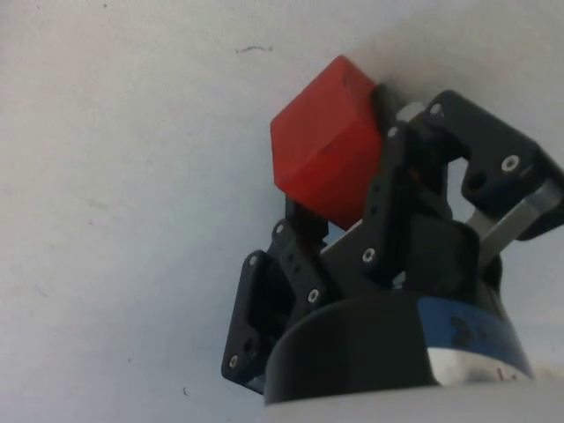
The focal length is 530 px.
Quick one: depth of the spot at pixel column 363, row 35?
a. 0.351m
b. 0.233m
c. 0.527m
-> b
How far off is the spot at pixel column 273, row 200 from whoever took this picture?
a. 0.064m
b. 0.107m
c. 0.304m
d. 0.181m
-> c
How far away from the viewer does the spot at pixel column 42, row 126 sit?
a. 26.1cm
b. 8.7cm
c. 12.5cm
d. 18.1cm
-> a
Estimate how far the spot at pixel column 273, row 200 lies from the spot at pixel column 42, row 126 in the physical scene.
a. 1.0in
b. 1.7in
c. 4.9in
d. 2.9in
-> c
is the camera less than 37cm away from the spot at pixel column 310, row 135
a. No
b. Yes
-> b
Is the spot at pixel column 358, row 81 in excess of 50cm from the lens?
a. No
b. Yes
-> a
